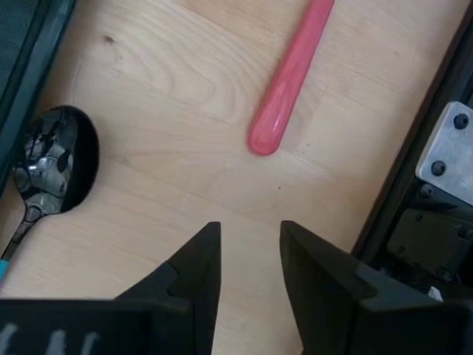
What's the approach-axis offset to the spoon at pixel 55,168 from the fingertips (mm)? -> The spoon at pixel 55,168: 56 millimetres.
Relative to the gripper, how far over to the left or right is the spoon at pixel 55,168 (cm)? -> About 9 centimetres to the left, I think.
